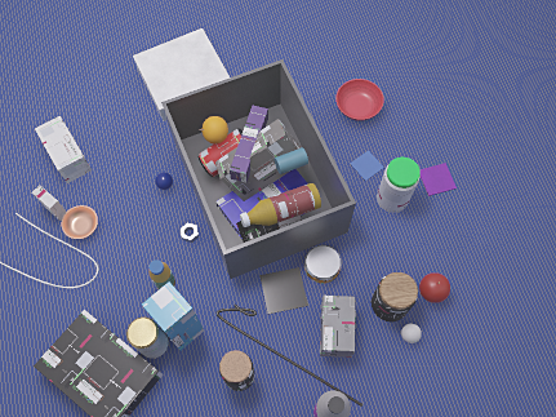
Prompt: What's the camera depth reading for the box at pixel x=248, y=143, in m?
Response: The camera is 1.36 m from the box at pixel x=248, y=143.

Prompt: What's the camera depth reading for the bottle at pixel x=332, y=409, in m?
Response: The camera is 1.08 m from the bottle at pixel x=332, y=409.

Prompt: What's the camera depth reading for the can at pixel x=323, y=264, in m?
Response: The camera is 1.36 m from the can at pixel x=323, y=264.

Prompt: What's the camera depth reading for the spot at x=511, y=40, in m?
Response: The camera is 1.65 m from the spot at x=511, y=40.

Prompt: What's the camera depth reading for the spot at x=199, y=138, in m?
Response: The camera is 1.53 m from the spot at x=199, y=138.

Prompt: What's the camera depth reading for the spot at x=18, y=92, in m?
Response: The camera is 1.59 m from the spot at x=18, y=92.

